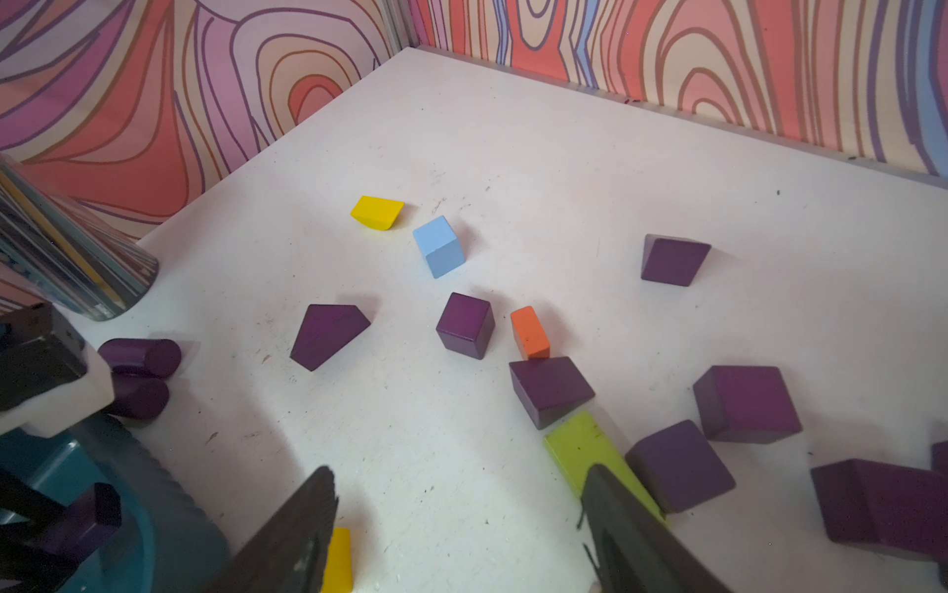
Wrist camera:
Q: How wide does the wedge at (328,334) measure?
(a) 1.5 in (b) 3.0 in
A: a
Q: Estimate the camera's range to the cube at (466,324).
(a) 8.7 in (b) 4.6 in
A: a
Q: Please give distance of the wedge at (328,334) from the cube at (466,324).
(a) 4.3 in (b) 7.8 in
A: a
